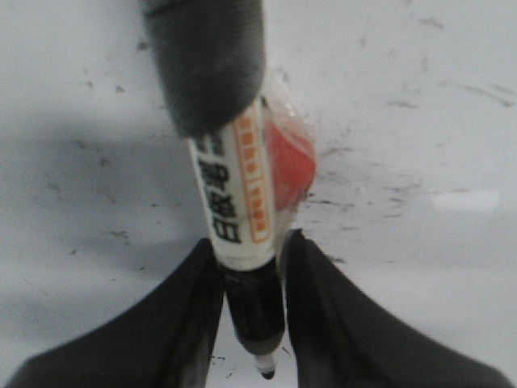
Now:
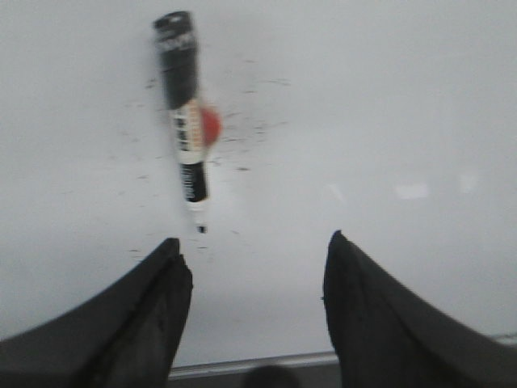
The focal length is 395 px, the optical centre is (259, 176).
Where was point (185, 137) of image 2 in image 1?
[232, 211]
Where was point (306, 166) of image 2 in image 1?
[469, 279]
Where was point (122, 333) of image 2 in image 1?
on the gripper
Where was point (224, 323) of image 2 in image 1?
out of view
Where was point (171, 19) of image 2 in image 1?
out of view
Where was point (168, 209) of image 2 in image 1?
hidden
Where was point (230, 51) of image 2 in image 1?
out of view
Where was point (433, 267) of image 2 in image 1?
out of view
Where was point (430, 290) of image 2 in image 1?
out of view
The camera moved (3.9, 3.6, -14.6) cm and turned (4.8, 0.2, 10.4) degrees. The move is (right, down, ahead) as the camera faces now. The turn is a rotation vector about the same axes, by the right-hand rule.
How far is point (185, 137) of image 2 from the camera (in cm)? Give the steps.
Same point in image 1: (232, 211)
Lens distortion: small
With the camera's turn undone = (232, 211) rotated by (-4.8, -0.2, -10.4) degrees = (240, 249)
Parallax in y = 249 - 137 = 112 px
Pixels from centre = 249 - 176 = 73 px
Depth = (focal length × move down - pixels from centre × move ahead) / parallax = (395 × 3.6 - 73 × (-14.6)) / 112 = (1422 - (-1065.8)) / 112 = 2487.8 / 112 = 22.2 cm
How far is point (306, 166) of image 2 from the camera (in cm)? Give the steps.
Same point in image 1: (469, 279)
Lens distortion: small
With the camera's turn undone = (469, 279) rotated by (-4.8, -0.2, -10.4) degrees = (490, 274)
Parallax in x = 490 - 306 = 184 px
Pixels from centre = 490 - 259 = 231 px
Depth = (focal length × move right - pixels from centre × move ahead) / parallax = (395 × 3.9 - 231 × (-14.6)) / 184 = (1540.5 - (-3372.6)) / 184 = 4913.1 / 184 = 26.7 cm
